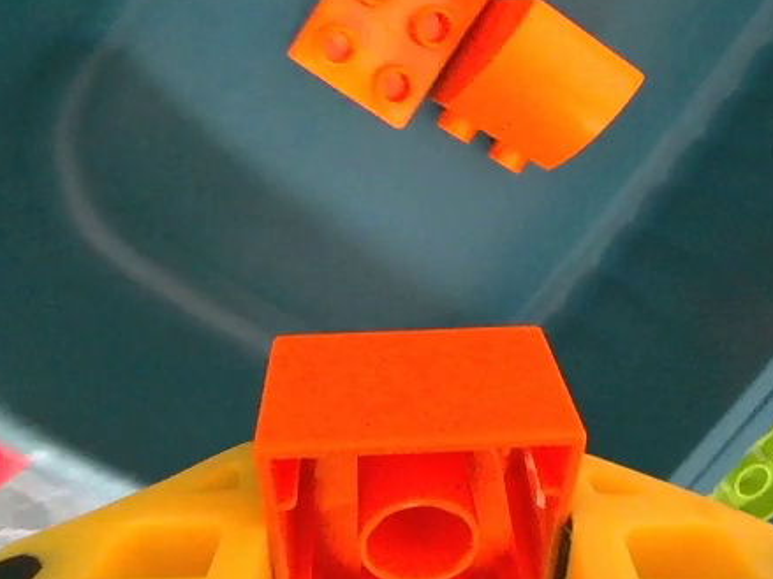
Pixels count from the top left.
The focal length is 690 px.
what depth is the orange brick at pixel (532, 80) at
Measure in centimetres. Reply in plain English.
Relative to the camera, the orange brick at pixel (532, 80) sits at a depth of 14.9 centimetres.
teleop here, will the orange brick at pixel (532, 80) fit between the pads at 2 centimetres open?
no
